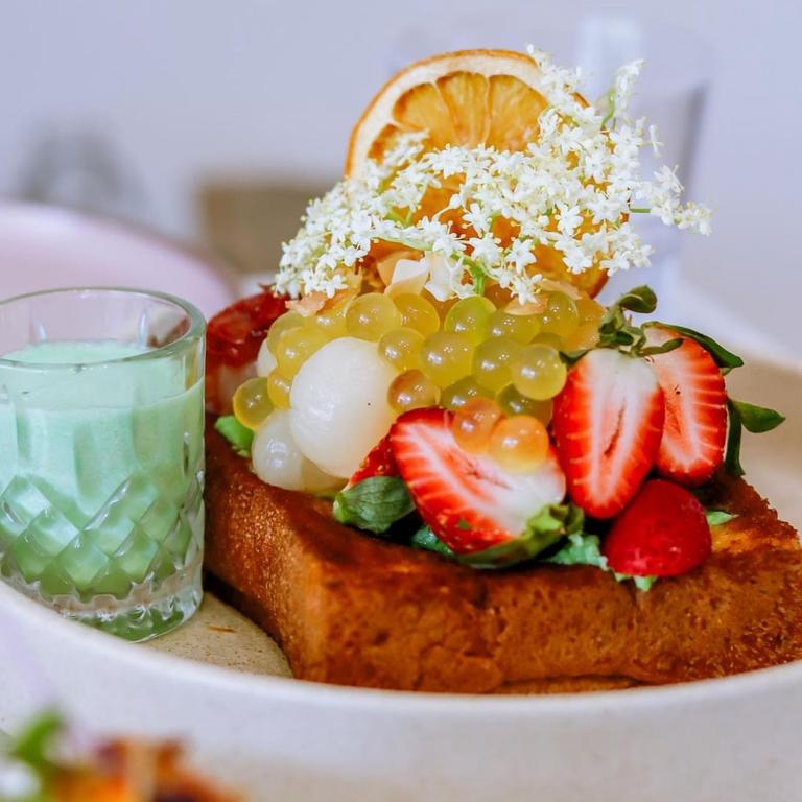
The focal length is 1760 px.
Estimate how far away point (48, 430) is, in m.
0.393
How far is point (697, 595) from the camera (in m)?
0.388
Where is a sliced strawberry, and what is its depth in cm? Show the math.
Position in the image: (467, 485)
Endpoints: (390, 439), (527, 518)
Size in pixels = √((527 − 390)² + (518 − 439)²) = 158 px
Real size ≈ 3.4 cm
Depth = focal length × real size ÷ size in pixels = 1760 × 3.4 ÷ 158 = 37.9 cm
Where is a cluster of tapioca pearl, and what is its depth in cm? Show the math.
Position in the image: (441, 356)
Endpoints: (259, 359), (594, 340)
Size in pixels = √((594 − 259)² + (359 − 340)²) = 336 px
Real size ≈ 7.7 cm
Depth = focal length × real size ÷ size in pixels = 1760 × 7.7 ÷ 336 = 40.3 cm
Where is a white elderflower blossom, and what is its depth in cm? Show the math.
Position in the image: (493, 189)
Endpoints: (283, 252), (675, 170)
Size in pixels = √((675 − 283)² + (252 − 170)²) = 400 px
Real size ≈ 9.4 cm
Depth = focal length × real size ÷ size in pixels = 1760 × 9.4 ÷ 400 = 41.4 cm
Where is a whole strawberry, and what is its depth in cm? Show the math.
Position in the image: (659, 533)
Endpoints: (607, 562), (703, 508)
Size in pixels = √((703 − 607)² + (562 − 508)²) = 110 px
Real size ≈ 2.4 cm
Depth = focal length × real size ÷ size in pixels = 1760 × 2.4 ÷ 110 = 38.4 cm
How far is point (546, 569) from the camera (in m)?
0.387
